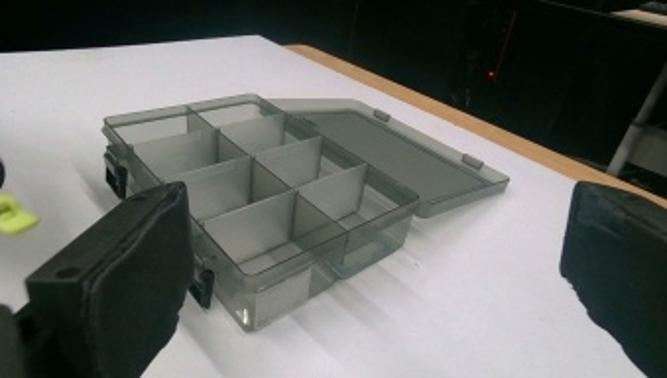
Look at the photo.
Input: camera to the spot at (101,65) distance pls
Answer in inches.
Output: Approximately 19.2 inches
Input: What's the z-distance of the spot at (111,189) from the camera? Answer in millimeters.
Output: Approximately 301 millimeters
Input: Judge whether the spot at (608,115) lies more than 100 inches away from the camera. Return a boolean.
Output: False
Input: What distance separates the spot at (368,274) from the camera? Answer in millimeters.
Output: Approximately 265 millimeters
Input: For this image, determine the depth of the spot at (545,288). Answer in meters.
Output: Approximately 0.275 meters
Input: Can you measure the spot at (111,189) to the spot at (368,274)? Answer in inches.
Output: Approximately 7.5 inches
